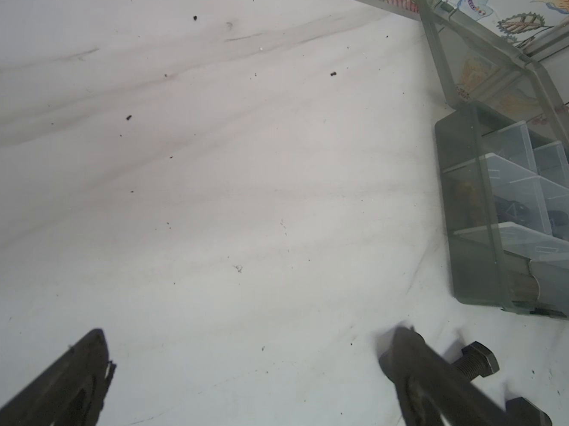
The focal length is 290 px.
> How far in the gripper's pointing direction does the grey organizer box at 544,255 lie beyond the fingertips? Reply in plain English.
Along the gripper's pointing direction, the grey organizer box at 544,255 lies ahead of the fingertips by 0.186 m.
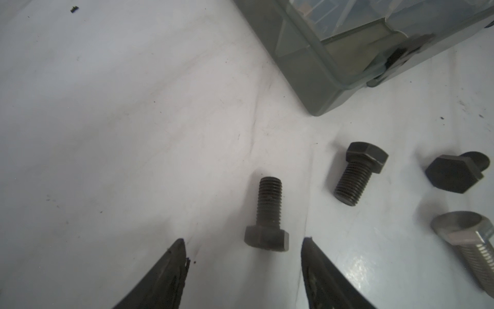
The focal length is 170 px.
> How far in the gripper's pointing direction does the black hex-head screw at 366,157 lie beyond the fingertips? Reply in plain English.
Along the gripper's pointing direction, the black hex-head screw at 366,157 lies ahead of the fingertips by 0.037 m.
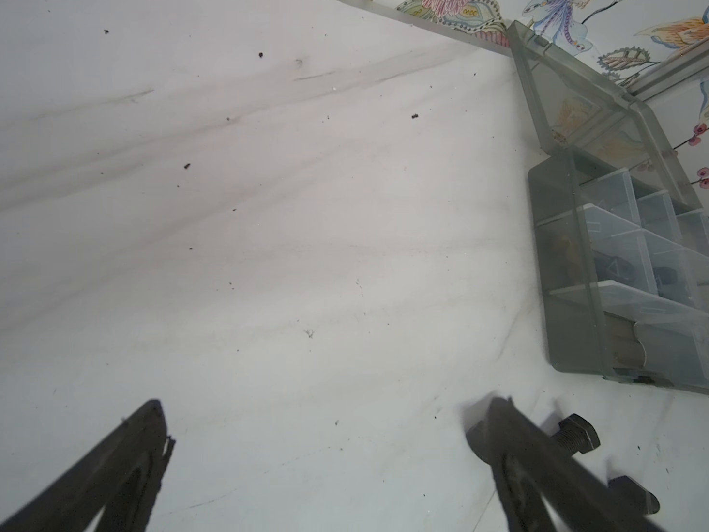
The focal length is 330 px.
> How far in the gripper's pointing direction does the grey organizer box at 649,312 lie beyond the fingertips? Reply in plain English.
Along the gripper's pointing direction, the grey organizer box at 649,312 lies ahead of the fingertips by 0.182 m.
